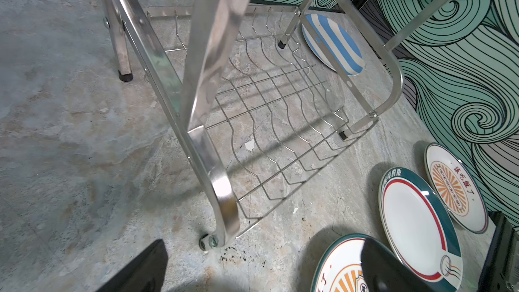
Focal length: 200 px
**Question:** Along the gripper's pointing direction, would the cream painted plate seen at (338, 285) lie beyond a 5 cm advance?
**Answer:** yes

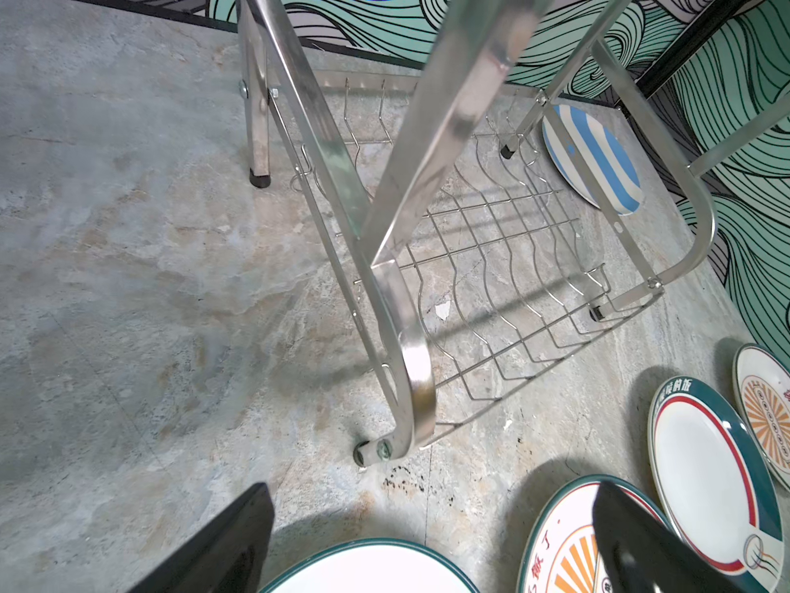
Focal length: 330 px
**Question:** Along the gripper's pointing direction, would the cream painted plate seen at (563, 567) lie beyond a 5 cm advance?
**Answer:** yes

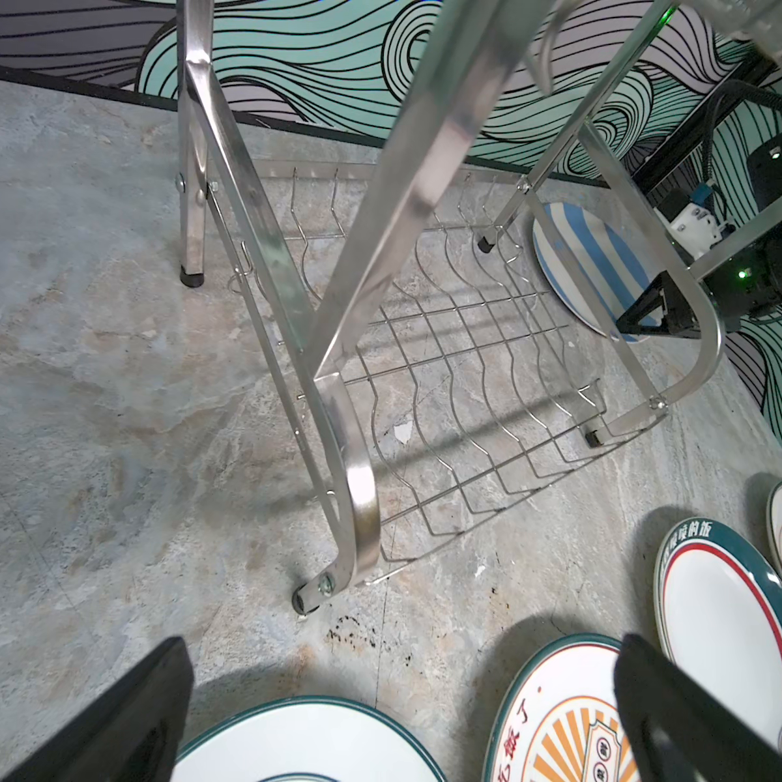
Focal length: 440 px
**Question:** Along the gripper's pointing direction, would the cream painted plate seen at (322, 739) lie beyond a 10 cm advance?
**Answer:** no

